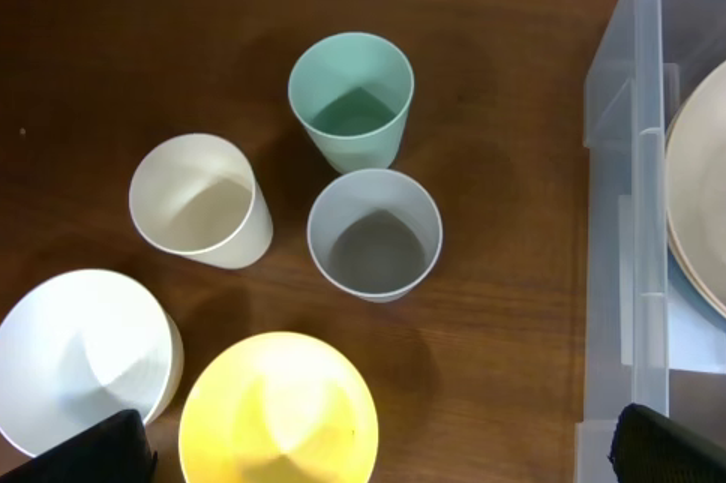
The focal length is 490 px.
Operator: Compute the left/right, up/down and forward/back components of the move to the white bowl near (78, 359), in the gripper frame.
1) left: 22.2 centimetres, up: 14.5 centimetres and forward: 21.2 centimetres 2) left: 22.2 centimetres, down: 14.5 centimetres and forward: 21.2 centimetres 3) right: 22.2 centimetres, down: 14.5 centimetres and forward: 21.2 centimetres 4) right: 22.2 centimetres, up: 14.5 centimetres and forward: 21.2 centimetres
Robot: 2) left: 22.2 centimetres, down: 14.5 centimetres and forward: 21.2 centimetres
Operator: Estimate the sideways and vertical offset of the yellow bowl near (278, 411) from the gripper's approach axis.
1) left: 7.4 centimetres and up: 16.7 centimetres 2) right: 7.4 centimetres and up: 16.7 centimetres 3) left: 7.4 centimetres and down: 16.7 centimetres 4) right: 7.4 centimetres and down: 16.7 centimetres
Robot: 3) left: 7.4 centimetres and down: 16.7 centimetres
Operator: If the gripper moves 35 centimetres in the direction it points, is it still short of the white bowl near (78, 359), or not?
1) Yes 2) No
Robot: 2) No
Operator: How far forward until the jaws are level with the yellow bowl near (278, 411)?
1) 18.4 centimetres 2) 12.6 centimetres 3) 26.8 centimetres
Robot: 1) 18.4 centimetres
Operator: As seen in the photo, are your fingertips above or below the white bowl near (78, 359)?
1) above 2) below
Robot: 2) below
